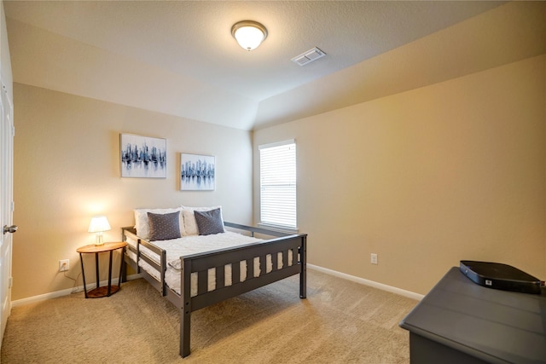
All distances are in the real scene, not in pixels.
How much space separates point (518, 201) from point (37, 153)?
15.5 feet

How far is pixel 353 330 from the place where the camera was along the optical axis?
6.98ft

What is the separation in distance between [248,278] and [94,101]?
2.78 metres

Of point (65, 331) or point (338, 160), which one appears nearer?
point (65, 331)

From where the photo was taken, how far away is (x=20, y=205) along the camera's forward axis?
2576 mm

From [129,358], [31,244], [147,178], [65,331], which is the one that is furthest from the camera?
[147,178]

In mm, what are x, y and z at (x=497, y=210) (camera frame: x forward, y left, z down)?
(2275, -2047, 256)

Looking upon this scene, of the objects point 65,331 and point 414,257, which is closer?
point 65,331

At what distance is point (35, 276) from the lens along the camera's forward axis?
2658mm

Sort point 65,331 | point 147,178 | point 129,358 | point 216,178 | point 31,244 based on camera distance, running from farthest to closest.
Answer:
1. point 216,178
2. point 147,178
3. point 31,244
4. point 65,331
5. point 129,358

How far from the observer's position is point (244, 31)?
6.83 ft

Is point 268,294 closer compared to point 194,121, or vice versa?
point 268,294

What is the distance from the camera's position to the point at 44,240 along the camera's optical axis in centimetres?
272

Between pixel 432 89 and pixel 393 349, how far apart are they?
2.48m

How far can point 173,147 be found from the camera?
146 inches

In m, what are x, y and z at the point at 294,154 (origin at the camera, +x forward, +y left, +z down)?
(3.98, -0.35, -0.44)

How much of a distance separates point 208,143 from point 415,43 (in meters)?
3.04

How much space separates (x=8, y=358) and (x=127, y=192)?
189 centimetres

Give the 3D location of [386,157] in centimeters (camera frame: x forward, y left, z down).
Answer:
(298, -135, -30)

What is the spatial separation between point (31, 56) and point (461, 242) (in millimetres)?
4541

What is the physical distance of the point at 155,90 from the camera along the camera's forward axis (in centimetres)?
321

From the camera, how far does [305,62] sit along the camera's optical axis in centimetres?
272

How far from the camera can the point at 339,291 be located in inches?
114
